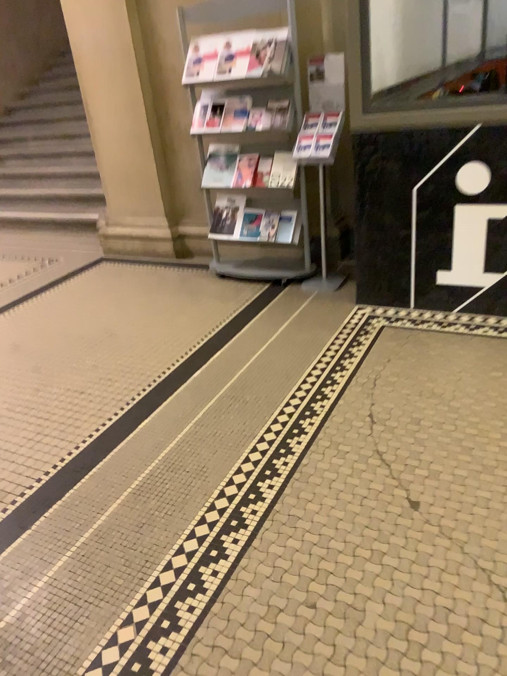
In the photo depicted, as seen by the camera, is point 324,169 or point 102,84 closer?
point 324,169

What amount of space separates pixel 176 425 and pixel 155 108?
8.47ft

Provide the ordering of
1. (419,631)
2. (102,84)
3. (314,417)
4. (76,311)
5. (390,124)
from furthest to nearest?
(102,84), (76,311), (390,124), (314,417), (419,631)

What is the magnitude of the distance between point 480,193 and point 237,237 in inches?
59.3

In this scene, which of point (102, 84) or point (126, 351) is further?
point (102, 84)

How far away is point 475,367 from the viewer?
238 centimetres

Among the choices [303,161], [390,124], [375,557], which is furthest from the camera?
[303,161]

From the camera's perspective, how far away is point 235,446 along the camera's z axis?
2092 mm

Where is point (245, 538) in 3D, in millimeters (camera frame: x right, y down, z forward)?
(-20, 625, 1677)

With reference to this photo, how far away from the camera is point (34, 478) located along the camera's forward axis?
203 centimetres

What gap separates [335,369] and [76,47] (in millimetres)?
3036

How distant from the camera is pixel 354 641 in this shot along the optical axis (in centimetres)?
135

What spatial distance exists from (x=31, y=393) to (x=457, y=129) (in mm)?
2294

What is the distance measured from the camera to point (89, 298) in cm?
366

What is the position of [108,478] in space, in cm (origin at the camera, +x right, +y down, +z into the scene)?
(-52, 53, 200)

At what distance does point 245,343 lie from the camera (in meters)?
2.83

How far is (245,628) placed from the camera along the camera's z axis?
1.41 m

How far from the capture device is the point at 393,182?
274 centimetres

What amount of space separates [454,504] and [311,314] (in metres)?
1.53

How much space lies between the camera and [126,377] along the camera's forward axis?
264 cm

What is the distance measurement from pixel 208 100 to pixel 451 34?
7.22 ft

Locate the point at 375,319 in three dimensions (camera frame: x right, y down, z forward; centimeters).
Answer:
(63, -6, 289)

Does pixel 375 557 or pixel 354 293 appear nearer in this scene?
pixel 375 557
